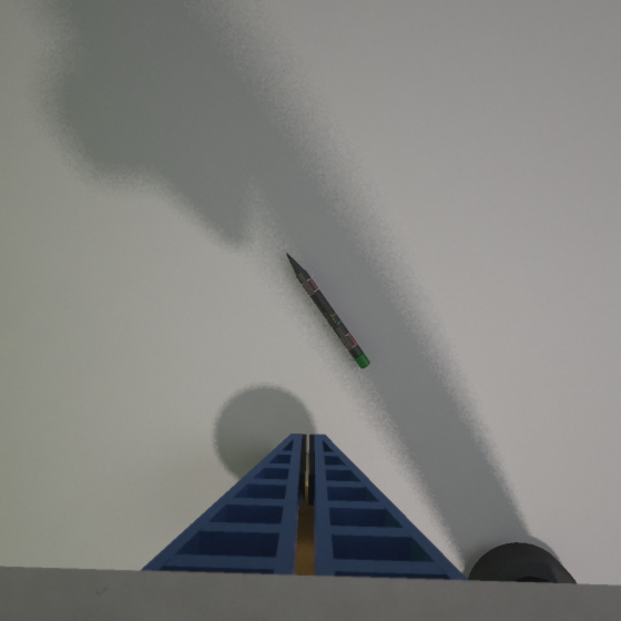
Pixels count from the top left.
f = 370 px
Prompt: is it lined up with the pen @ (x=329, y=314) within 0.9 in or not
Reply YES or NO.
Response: NO

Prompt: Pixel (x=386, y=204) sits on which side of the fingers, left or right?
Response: right

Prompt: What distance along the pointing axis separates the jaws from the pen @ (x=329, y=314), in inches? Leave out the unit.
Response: 6.3

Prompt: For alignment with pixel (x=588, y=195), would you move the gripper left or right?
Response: right

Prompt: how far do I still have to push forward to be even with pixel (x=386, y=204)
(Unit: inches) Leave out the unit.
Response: 6.8

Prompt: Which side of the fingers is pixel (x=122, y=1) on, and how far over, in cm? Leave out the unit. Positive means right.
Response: -16.1

